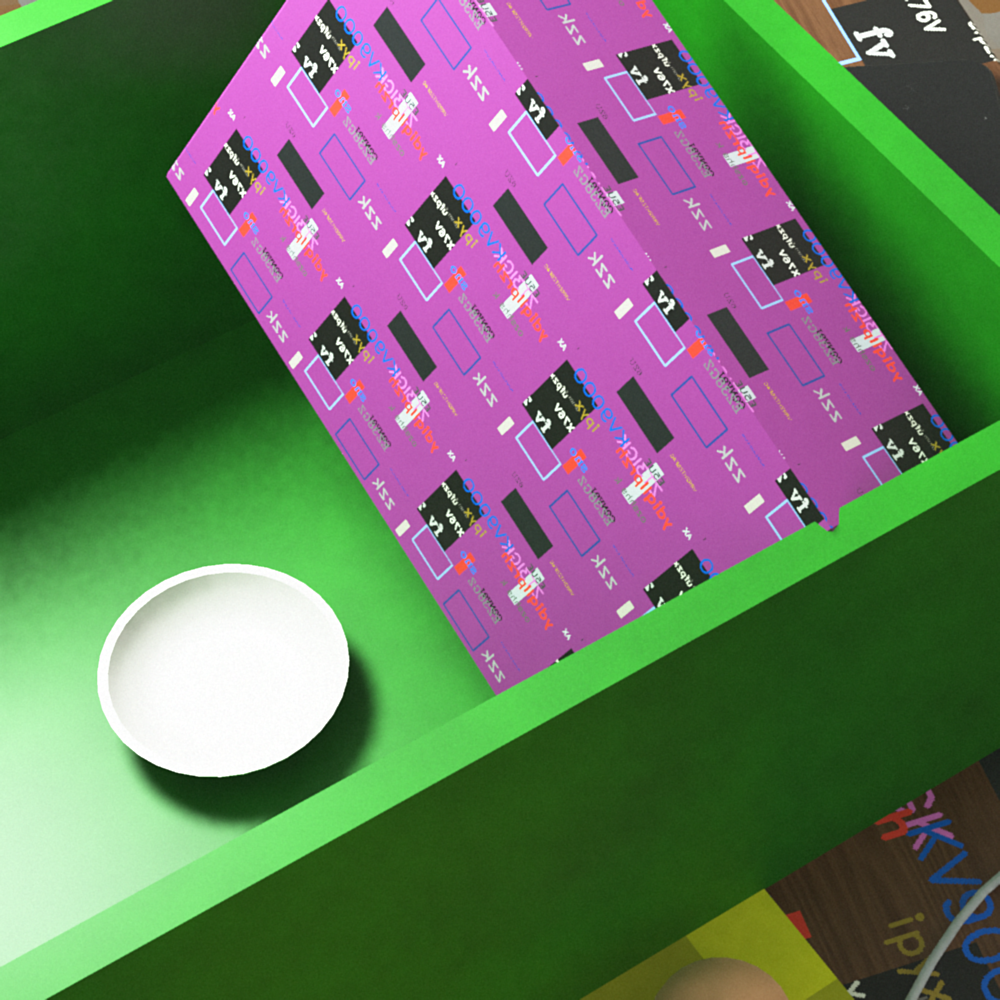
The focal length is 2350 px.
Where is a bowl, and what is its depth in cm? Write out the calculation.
Position in the image: (223, 670)
Edges: (98, 671), (347, 671)
Size in pixels = 347 - 98 = 249 px
Actual size ~ 8.0 cm
Distance from the camera = focal length * actual size / size in pixels = 2350 * 8.0 / 249 = 75.5 cm
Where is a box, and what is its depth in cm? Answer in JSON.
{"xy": [544, 306], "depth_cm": 63.8}
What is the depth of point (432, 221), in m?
0.658
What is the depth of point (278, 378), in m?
0.844
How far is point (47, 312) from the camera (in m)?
0.797
